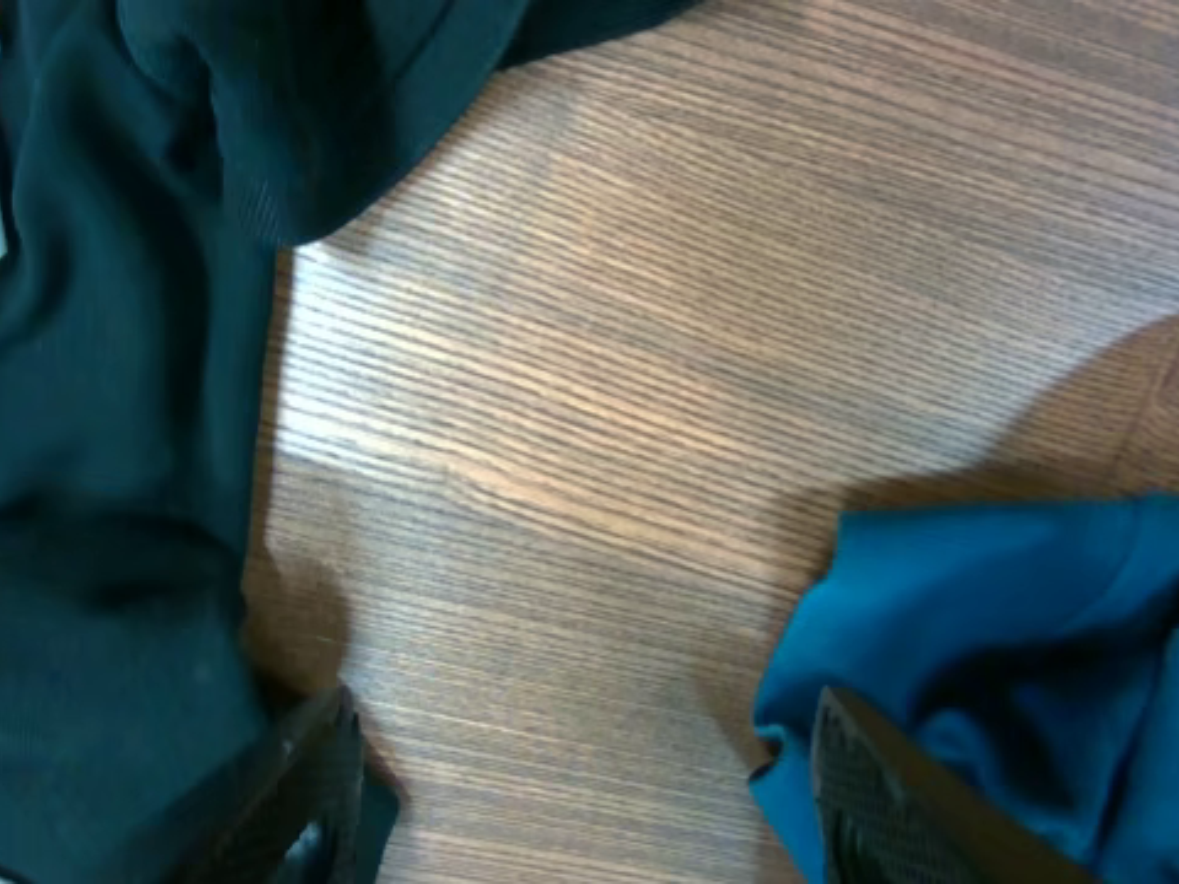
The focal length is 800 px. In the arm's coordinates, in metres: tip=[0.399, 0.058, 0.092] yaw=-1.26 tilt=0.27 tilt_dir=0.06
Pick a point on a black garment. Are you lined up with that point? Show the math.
Black garment: at (28, 492)
Spot straight below the gripper: (561, 499)
Error right in the image ≈ -0.118 m
Error up in the image ≈ 0.006 m
Image right, in the arm's axes = (cos(yaw), sin(yaw)) = (cos(-1.26), sin(-1.26)) = (0.306, -0.952)
Image up, in the arm's axes = (-sin(yaw), cos(yaw)) = (0.952, 0.306)
Move = error right × image right + error up × image up = -0.118 × (0.306, -0.952) + 0.006 × (0.952, 0.306) = (-0.030, 0.114) m
Goal = tip + move = (0.399, 0.058) + (-0.030, 0.114) = (0.369, 0.172) m
Distance to move = √((-0.030)² + 0.114²) = 0.118 m
Lined up (within 0.02 m)? 0.118 ≥ 0.02, so no
